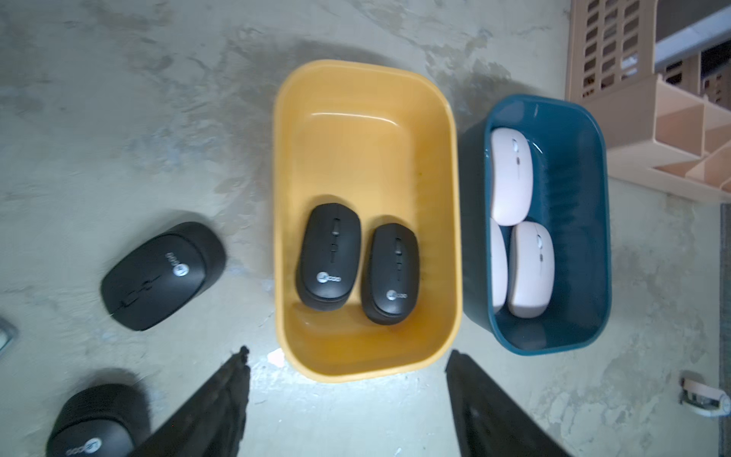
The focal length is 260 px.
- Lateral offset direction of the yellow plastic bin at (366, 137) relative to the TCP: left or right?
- Right.
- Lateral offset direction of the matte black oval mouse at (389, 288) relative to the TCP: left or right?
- Right.
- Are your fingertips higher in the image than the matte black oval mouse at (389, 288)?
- Nope.
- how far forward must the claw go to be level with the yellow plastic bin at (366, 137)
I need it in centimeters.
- Approx. 22.5 centimeters.
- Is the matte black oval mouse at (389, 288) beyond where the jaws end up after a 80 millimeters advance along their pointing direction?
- Yep.
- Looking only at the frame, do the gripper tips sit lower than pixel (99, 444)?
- Nope.
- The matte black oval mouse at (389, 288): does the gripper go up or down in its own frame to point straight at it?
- Down.
